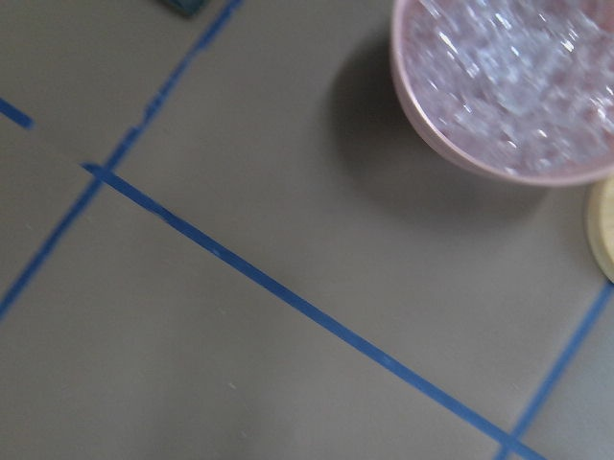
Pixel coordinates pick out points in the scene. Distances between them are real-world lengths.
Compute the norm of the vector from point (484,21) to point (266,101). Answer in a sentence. Point (266,101) lies at a distance from point (484,21) of about 17.5 cm.
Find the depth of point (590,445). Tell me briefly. Point (590,445) sits 36.1 cm from the camera.
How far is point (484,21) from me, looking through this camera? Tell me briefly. Along the camera's viewing axis, point (484,21) is 32.4 cm out.
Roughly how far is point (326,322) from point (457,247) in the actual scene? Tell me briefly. From point (326,322) to point (457,247) it is 12.4 cm.
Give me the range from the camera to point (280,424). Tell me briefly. The z-distance from the camera to point (280,424) is 35.2 cm.
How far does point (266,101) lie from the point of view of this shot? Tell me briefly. The camera depth at point (266,101) is 36.8 cm.
